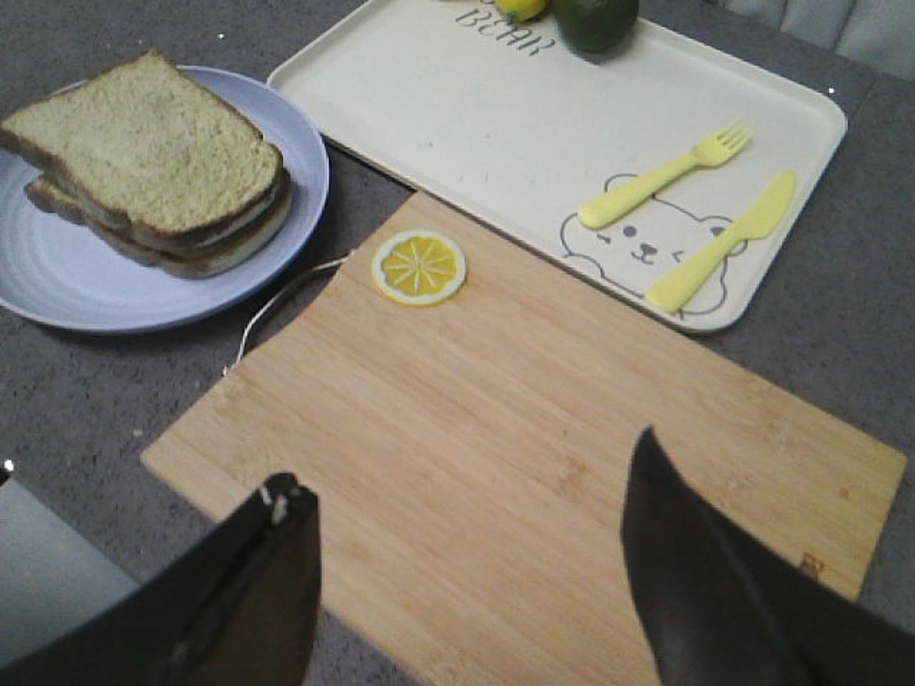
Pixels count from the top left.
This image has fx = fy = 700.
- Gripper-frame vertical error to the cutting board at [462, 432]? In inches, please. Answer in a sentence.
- In the gripper's own frame, the vertical correction needed to align with the cutting board at [462, 432] is 4.5in down.
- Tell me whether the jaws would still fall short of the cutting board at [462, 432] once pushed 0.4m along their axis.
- no
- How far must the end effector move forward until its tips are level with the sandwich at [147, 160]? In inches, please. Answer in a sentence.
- To be level with the sandwich at [147, 160], the gripper must still advance 12.8in.
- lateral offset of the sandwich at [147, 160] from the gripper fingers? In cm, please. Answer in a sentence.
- Seen from the wrist camera, the sandwich at [147, 160] is offset from the fingertips by 18.5cm left.
